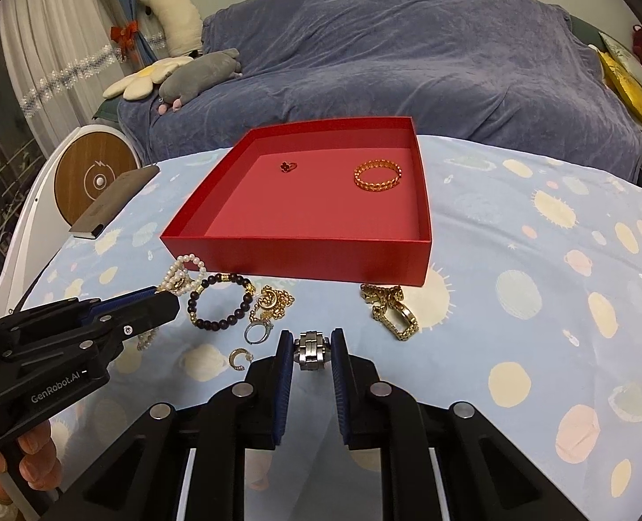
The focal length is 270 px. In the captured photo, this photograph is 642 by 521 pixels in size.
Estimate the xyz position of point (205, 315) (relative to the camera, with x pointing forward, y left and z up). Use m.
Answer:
(0.225, 0.102, -0.048)

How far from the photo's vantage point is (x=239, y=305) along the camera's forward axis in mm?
226

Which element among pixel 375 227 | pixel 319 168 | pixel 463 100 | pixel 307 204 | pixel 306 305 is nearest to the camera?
pixel 306 305

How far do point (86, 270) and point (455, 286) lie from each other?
49.4 cm

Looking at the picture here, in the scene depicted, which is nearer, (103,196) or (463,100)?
(103,196)

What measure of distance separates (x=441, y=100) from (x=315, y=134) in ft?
1.741

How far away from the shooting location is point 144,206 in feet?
1.299

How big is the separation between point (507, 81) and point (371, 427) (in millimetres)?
1038

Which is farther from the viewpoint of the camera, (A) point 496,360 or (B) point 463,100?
(B) point 463,100

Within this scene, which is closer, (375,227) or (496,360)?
(496,360)

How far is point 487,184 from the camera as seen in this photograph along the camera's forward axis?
0.276 m

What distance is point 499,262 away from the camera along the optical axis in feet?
0.676

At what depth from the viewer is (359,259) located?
0.653ft

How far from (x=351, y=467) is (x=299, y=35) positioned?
142.3cm

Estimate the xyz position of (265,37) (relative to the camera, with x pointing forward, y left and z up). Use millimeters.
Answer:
(1048, 270, 1157)

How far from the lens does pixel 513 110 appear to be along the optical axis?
22.56 inches

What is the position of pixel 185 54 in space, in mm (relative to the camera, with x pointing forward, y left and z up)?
(1221, 848, 1333)

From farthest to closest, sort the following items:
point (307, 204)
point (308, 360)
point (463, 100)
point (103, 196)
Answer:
1. point (463, 100)
2. point (103, 196)
3. point (307, 204)
4. point (308, 360)

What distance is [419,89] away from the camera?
2.126 ft

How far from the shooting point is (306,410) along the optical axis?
0.522 feet

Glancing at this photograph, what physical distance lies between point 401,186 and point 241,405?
284 millimetres

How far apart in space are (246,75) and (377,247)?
127.9cm

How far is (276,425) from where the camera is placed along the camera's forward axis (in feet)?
0.221
